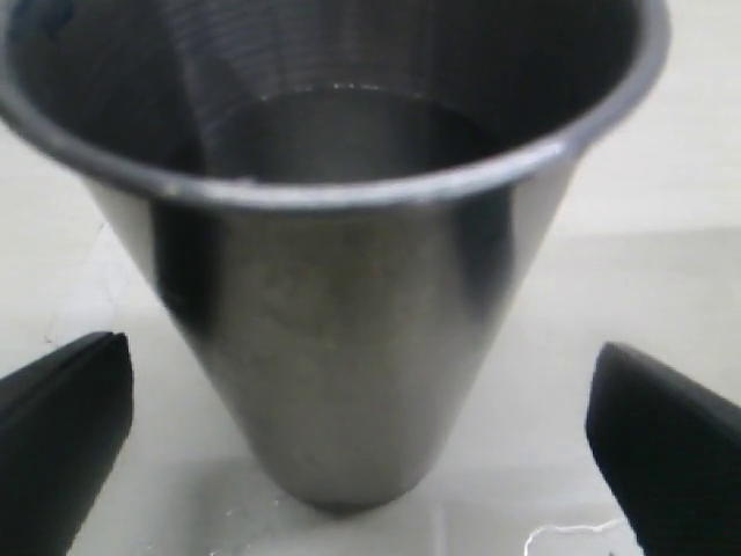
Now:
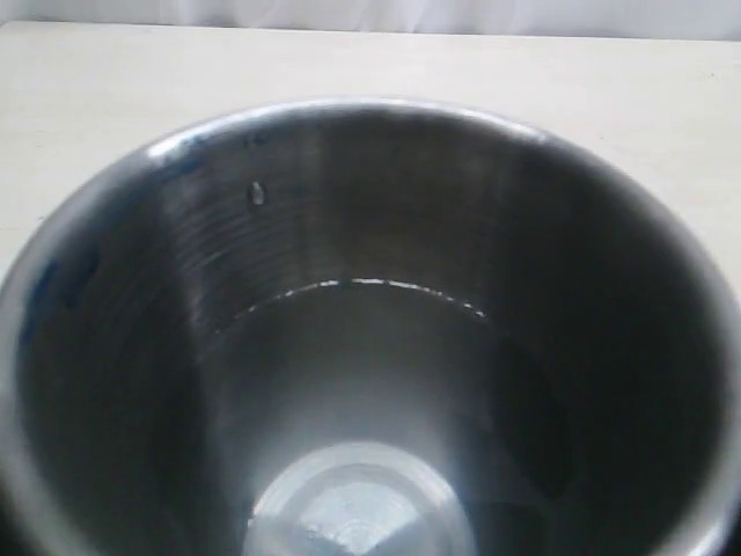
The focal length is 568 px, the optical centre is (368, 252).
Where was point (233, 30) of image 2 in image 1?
out of view
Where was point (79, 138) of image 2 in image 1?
hidden
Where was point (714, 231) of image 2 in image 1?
[689, 87]
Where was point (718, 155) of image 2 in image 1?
[696, 19]
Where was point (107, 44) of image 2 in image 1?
out of view
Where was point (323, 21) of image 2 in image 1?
out of view
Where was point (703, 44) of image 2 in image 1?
out of view
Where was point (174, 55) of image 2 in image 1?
out of view
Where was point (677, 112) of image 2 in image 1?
out of view
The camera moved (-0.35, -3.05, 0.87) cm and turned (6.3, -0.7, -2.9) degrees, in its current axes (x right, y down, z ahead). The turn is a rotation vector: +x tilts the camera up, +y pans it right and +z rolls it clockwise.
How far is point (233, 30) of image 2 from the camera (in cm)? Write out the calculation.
In image 1: out of view, so can't triangulate
Depth: about 45.1 cm
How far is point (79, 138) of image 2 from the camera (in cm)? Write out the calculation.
In image 1: hidden, so can't triangulate
Depth: about 33.1 cm
